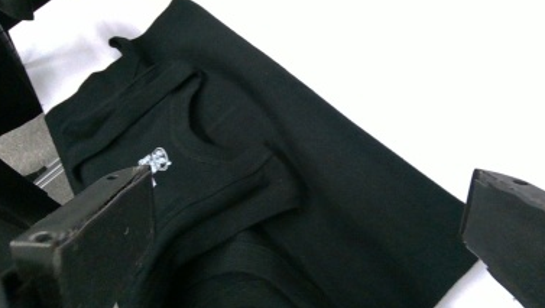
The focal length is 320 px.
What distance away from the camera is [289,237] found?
0.195 meters

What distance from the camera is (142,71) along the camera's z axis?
1.003 ft

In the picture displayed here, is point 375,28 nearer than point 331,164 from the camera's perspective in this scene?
No

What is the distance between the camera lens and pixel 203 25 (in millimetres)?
321

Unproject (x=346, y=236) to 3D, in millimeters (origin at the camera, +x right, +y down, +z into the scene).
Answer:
(43, 48, 184)

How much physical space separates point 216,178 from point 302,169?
0.058m

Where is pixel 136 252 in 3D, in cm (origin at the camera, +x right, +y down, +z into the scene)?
(-3.4, 2.5, 7.9)

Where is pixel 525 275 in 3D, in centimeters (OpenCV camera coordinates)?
(5.9, 2.8, 7.2)

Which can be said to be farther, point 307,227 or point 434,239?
point 307,227

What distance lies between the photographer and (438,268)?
164 mm

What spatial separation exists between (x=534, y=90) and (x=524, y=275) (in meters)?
0.179

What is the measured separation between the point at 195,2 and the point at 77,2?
0.212 metres

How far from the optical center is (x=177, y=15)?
0.341 meters

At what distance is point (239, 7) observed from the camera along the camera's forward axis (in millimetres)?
322

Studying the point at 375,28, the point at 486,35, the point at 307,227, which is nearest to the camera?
the point at 307,227

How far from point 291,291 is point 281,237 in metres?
0.035

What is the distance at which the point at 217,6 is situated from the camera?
0.335 m

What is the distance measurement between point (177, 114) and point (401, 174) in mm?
173

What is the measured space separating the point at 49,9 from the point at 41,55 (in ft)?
0.337

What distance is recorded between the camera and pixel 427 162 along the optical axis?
197 mm

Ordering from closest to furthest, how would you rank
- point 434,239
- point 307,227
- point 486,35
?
1. point 434,239
2. point 307,227
3. point 486,35

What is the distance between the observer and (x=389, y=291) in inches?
6.54

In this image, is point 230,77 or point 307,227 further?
point 230,77
